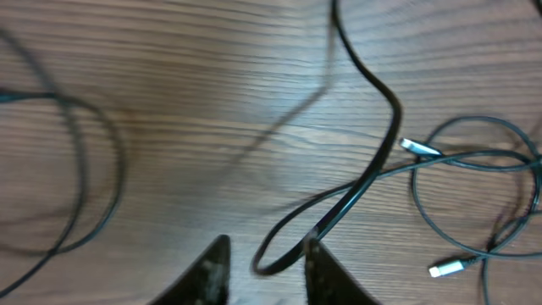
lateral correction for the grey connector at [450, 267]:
Right: 17.1 centimeters.
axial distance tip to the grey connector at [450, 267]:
11.5 centimeters.
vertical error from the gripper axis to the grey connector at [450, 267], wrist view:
Down: 14.0 centimeters.
